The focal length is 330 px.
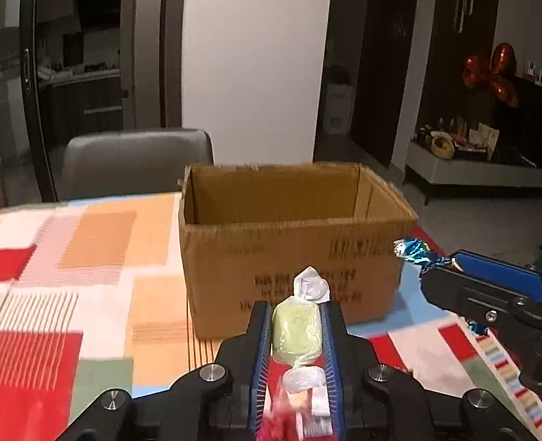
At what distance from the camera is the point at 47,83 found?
2.515 m

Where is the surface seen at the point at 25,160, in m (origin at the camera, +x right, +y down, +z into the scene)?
(-1.253, -0.310, 1.308)

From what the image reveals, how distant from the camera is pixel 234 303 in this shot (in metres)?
0.320

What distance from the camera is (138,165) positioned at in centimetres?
68.1

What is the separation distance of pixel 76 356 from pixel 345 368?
35.6cm

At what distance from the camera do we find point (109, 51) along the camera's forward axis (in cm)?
288.6

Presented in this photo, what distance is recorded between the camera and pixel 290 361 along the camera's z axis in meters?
0.111

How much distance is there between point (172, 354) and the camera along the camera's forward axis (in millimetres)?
331

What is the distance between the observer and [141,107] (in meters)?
1.416

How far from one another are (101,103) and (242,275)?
3.287m

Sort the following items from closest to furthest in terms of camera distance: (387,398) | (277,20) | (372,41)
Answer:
1. (387,398)
2. (277,20)
3. (372,41)

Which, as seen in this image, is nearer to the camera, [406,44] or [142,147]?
[142,147]

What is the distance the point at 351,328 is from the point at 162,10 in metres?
1.334

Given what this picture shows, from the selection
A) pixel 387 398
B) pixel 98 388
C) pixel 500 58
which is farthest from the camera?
pixel 500 58

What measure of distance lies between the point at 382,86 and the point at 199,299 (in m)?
3.021

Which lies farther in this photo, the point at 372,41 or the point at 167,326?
the point at 372,41

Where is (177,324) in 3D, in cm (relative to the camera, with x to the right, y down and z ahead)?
(-11.4, 12.4, 36.9)

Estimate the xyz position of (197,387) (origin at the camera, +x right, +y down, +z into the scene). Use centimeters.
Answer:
(-1.9, 4.1, 7.2)

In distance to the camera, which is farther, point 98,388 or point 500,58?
point 500,58

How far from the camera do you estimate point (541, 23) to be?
73.30 inches

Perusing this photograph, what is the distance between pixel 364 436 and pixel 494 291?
0.085 meters

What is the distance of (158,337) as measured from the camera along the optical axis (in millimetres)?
349

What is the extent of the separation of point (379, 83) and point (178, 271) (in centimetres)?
297.8
